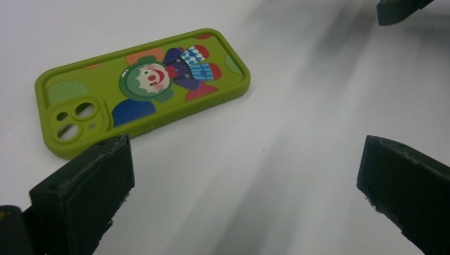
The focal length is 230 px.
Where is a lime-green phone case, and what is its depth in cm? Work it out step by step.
Pixel: (125, 91)
Endpoints: (41, 120), (236, 55)
Span in the image = sqrt((236 - 41)^2 + (120 - 55)^2) = 206 px
Actual span: about 14.9 cm
Distance = focal length * actual span / span in the image = 230 * 14.9 / 206 = 16.6 cm
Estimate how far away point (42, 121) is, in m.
0.150
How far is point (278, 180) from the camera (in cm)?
15.7
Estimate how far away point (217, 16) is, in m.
0.240
